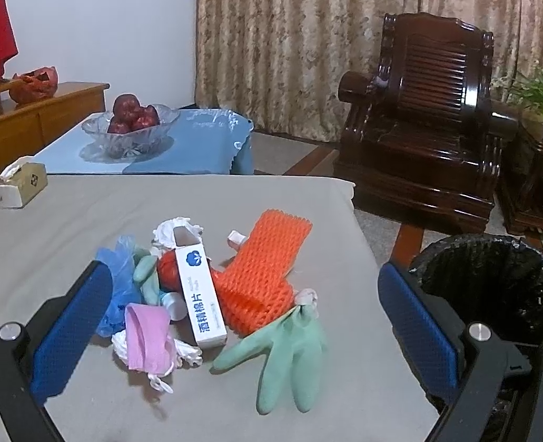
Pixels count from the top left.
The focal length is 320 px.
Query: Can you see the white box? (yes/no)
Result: Yes.
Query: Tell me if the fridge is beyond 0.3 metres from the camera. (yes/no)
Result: This photo doesn't show any fridge.
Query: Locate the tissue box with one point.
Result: (19, 183)
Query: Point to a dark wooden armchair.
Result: (417, 141)
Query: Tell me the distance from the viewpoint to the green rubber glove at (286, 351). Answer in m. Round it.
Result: 0.31 metres.
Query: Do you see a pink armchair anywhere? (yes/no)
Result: No.
